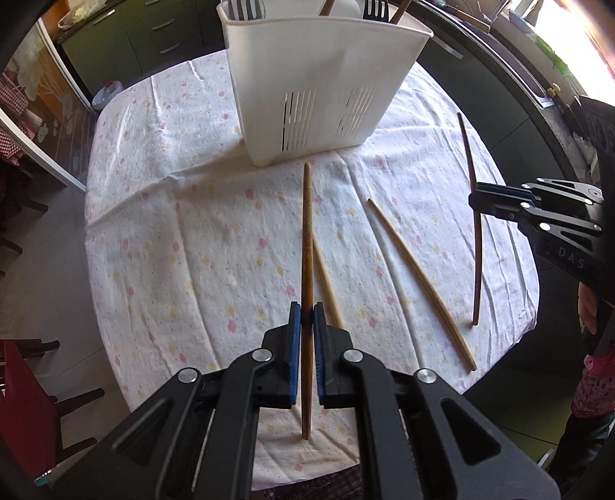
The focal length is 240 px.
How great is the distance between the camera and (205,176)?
0.215 meters

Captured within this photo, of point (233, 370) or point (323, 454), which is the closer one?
point (233, 370)

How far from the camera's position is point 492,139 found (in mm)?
354

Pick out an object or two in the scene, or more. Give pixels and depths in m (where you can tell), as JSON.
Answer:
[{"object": "white utensil caddy", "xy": [319, 84], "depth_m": 0.135}, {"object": "dark brown chopstick", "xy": [306, 247]}, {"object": "floral tablecloth", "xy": [185, 216], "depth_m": 0.207}]

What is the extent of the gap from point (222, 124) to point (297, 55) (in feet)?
0.527

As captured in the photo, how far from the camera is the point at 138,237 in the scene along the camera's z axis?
0.647 ft

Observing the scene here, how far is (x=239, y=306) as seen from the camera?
0.196 meters

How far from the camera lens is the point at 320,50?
0.338ft

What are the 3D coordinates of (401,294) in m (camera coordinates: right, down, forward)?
(0.093, 0.041, 0.214)

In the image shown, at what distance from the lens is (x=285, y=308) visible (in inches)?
7.86

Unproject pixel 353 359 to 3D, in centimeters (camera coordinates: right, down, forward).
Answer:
(1.6, 3.7, 7.5)

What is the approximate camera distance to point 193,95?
0.241 meters

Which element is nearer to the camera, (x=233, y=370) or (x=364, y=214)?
(x=233, y=370)

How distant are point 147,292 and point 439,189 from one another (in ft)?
1.110

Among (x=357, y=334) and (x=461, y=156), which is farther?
(x=461, y=156)

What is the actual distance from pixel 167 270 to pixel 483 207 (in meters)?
0.273

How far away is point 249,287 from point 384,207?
0.154 meters

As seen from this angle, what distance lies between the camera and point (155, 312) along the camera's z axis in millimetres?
184
